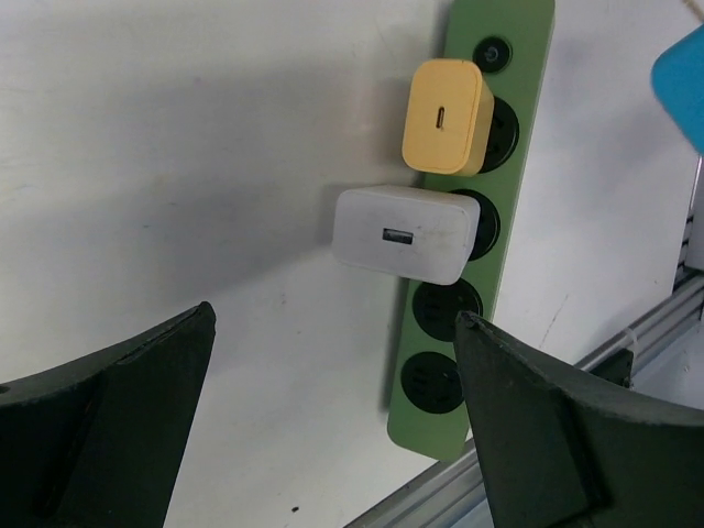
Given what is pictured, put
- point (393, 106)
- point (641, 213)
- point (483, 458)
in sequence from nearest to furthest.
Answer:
point (483, 458) < point (393, 106) < point (641, 213)

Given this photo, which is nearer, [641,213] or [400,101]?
[400,101]

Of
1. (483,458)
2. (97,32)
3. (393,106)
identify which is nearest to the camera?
(483,458)

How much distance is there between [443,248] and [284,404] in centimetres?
12.7

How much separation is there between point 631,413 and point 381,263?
0.120 metres

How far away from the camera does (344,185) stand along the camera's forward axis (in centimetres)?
21.5

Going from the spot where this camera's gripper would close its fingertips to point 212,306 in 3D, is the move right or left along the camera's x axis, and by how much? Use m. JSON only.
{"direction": "left", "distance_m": 0.057}

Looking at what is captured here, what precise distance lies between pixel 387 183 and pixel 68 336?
16.1 centimetres

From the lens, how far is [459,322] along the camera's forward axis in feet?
0.469

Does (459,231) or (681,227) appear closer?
(459,231)

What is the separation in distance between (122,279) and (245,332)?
6.1 cm

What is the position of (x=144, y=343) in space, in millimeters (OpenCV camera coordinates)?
(-51, 19, 106)

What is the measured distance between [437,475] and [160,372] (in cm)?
28.5

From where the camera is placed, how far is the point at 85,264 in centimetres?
16.3

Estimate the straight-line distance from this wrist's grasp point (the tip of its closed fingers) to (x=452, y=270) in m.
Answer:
0.054

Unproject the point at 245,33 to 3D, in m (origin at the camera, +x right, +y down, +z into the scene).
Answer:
(-0.042, -0.093, 0.170)

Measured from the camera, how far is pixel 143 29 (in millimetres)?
151

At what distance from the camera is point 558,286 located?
35.3 cm

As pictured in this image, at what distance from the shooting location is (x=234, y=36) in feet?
0.552

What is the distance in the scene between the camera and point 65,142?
5.85 inches

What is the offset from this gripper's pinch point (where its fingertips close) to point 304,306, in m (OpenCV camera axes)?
(-0.018, 0.003, 0.073)

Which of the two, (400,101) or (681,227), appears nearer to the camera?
(400,101)

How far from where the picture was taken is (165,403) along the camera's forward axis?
0.112m

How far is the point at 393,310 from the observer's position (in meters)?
0.258

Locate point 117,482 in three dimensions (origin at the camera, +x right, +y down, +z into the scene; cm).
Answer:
(-4.9, 4.5, 8.9)

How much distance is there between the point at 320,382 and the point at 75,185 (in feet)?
0.505

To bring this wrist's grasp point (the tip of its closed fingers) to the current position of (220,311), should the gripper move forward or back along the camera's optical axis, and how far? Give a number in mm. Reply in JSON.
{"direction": "forward", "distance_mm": 49}
